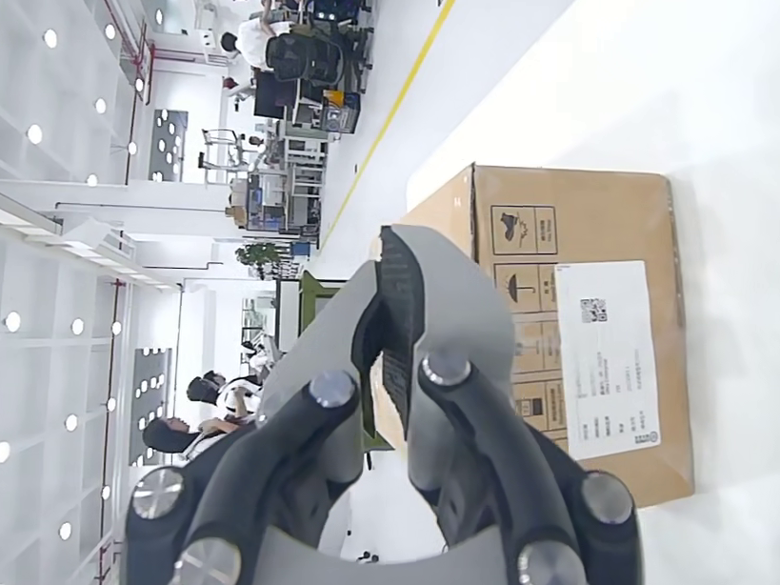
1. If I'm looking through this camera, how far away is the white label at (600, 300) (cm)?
Roughly 30.8 cm.
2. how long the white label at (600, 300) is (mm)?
That's around 129 mm.
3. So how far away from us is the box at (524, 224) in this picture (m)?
It's roughly 0.301 m from the lens.
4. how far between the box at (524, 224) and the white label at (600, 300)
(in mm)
Estimated: 76 mm.
